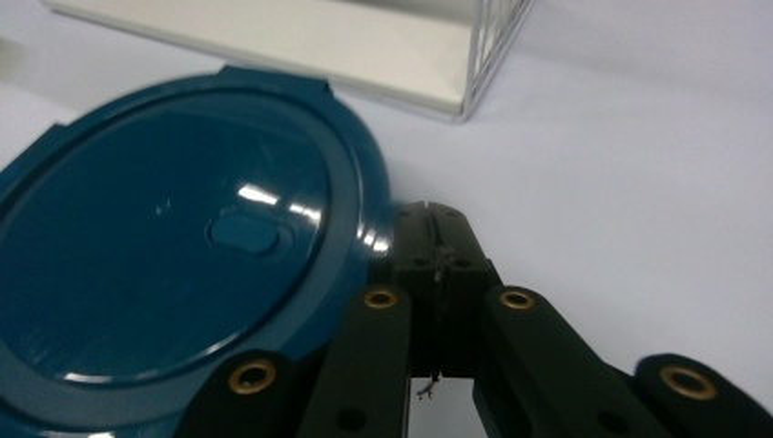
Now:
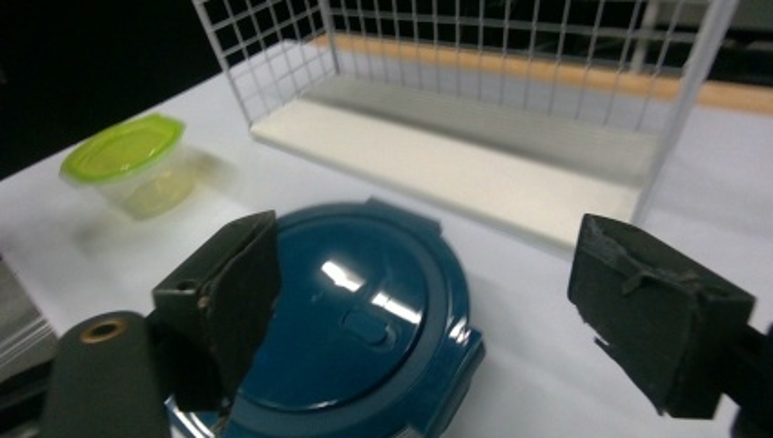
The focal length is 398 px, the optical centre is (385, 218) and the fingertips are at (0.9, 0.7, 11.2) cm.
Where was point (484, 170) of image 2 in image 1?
[334, 25]
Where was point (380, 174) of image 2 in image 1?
[219, 42]
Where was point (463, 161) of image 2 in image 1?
[314, 18]
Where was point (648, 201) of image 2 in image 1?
[506, 45]
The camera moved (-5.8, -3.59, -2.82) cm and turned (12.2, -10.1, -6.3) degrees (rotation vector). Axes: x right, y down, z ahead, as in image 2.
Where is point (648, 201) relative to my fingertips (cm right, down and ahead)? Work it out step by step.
Match in image 1: (506, 45)
Lens distortion: small
Corrected for the turn = (506, 45) rotated by (-12.2, 10.1, 6.3) degrees = (591, 148)
Disparity in x = 591 − 648 = -57 px
Pixels from centre = 591 − 385 = 206 px
Depth = (focal length × move right − pixels from centre × move ahead) ÷ disparity = (398 × (-5.8) − 206 × (-2.82)) ÷ (-57) = (-2308.4 − (-580.92)) ÷ (-57) = -1727.48 ÷ (-57) = 30.3 cm
Right of the camera ≈ 20.2 cm
Down from the camera ≈ -1.3 cm
From the fingertips = (right, down, depth) − fingertips = (20.2, -1.3, 30.3) − (0.9, 0.7, 11.2) = (19.3, -2.0, 19.1) cm
Between the fingers? no
